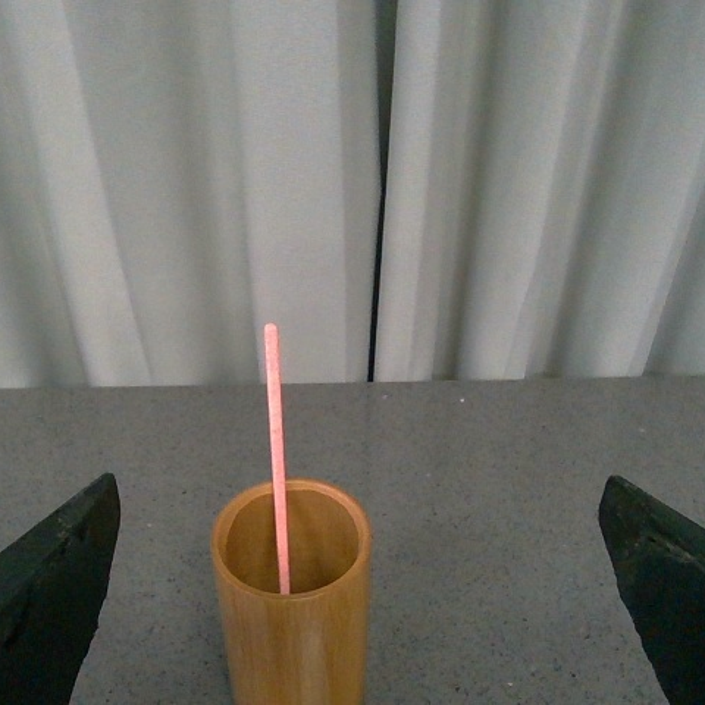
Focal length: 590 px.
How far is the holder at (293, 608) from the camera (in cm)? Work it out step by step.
Physical size: about 7.3 cm
Opposite edges: (218, 591), (369, 591)
Apparent size = 369 - 218 = 151 px
Distance from the camera = focal length * physical size / apparent size = 590 * 7.3 / 151 = 28.5 cm
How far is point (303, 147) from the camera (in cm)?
52.0
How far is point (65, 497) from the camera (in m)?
0.504
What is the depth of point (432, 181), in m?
0.546
